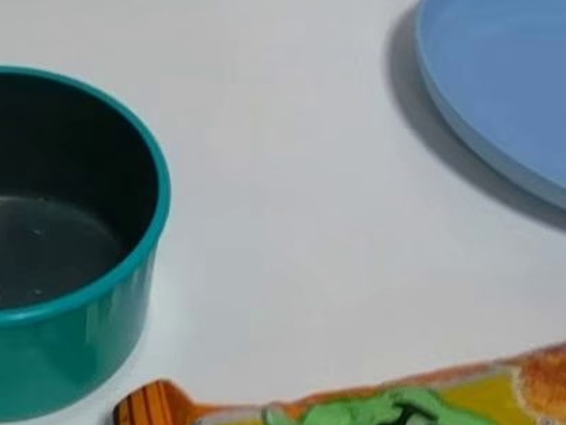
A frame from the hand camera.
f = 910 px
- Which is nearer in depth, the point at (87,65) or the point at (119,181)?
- the point at (119,181)
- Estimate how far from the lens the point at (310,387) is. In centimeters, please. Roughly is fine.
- around 32cm
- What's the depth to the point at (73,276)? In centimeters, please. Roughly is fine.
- around 33cm
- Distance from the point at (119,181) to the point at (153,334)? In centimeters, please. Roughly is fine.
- around 6cm
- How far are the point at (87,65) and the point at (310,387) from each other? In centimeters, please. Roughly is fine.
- around 20cm
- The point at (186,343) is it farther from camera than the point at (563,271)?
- no
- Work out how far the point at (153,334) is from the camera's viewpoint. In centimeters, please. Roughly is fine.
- around 32cm
